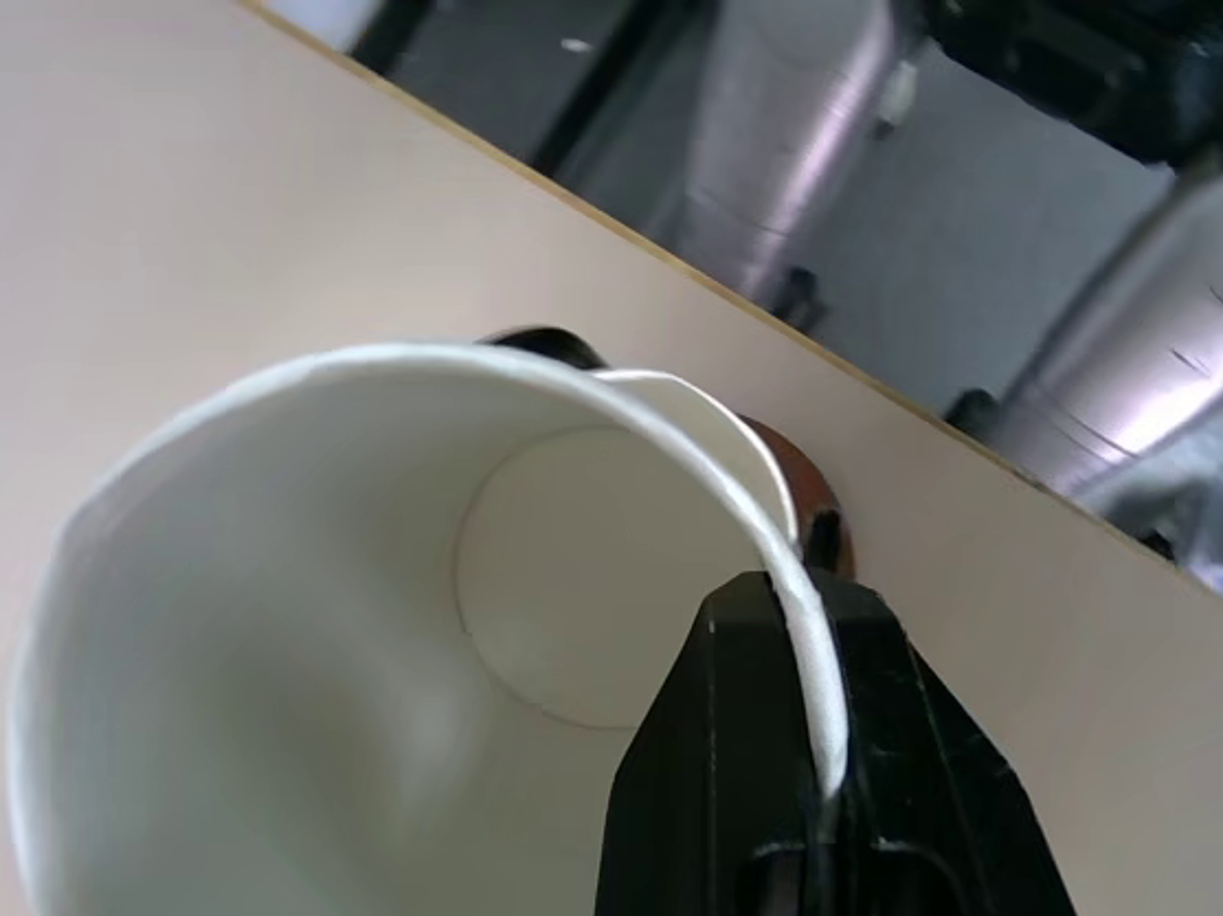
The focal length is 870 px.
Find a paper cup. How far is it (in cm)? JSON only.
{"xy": [358, 631], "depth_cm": 12.5}
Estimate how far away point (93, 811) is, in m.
0.08
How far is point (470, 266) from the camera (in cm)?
30.4
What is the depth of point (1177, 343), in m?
0.36
